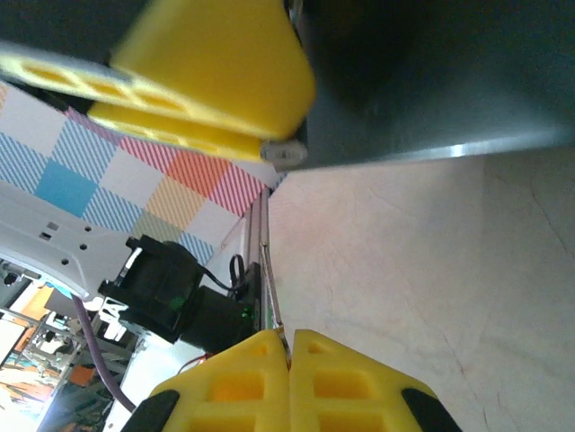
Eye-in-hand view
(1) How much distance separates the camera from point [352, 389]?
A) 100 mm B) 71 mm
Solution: B
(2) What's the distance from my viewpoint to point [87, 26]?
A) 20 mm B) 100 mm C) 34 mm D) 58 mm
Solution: D
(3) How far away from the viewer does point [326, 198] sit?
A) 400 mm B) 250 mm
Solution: A
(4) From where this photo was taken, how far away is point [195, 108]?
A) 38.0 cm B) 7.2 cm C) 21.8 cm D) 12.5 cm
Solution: B
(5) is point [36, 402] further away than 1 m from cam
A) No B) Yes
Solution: B
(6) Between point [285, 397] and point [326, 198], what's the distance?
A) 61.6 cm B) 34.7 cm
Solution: B
